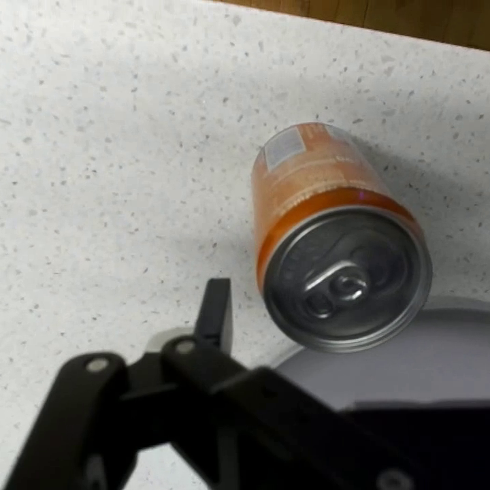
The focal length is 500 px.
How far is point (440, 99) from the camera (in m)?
0.237
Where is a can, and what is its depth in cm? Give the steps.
Pixel: (344, 259)
Edges: (261, 293), (389, 192)
Size in pixels = sqrt((389 - 261)**2 + (293 - 192)**2) = 163 px
Physical size ~ 5.1 cm
Depth = focal length * physical size / size in pixels = 500 * 5.1 / 163 = 15.6 cm
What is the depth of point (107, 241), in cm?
25.9
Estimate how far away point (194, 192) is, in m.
0.250
